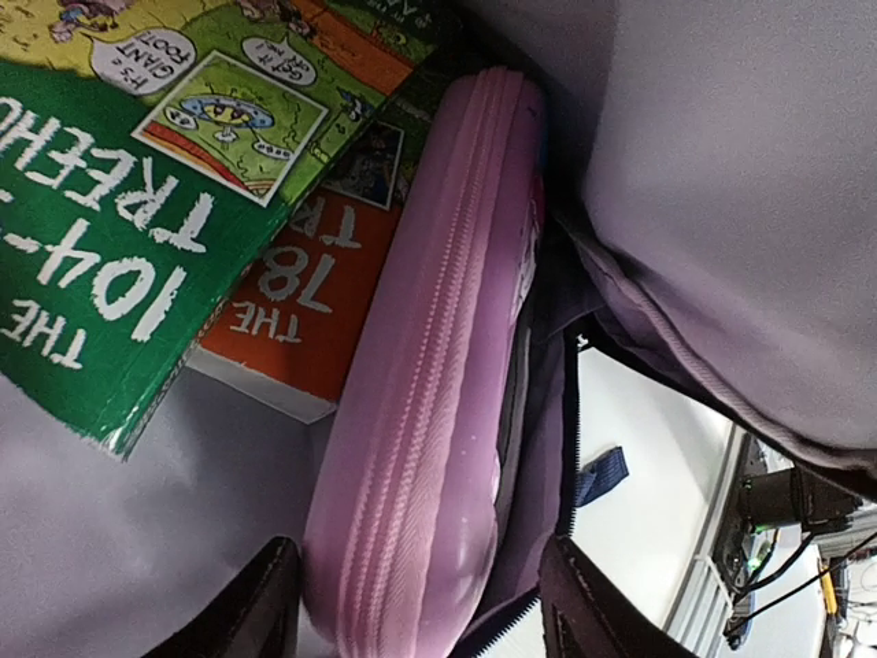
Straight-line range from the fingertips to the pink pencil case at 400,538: 1.5 centimetres.
